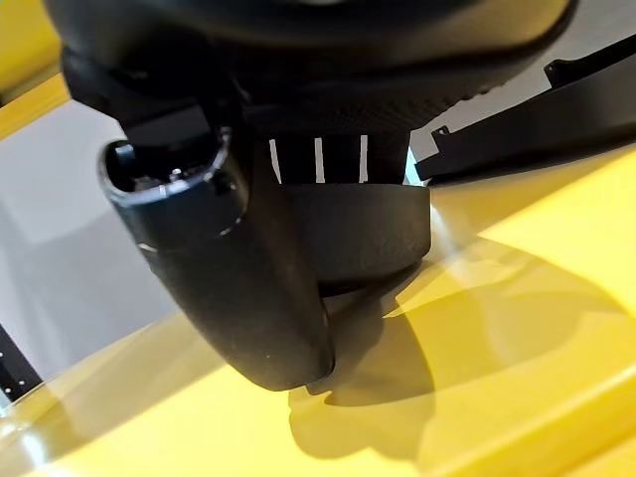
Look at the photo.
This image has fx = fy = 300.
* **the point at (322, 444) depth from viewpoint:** 0.068 m
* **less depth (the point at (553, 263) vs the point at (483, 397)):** The point at (483, 397)
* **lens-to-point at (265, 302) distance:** 0.065 m
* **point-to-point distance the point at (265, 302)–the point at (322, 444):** 0.035 m
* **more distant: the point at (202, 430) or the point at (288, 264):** The point at (202, 430)
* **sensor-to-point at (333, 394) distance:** 0.080 m
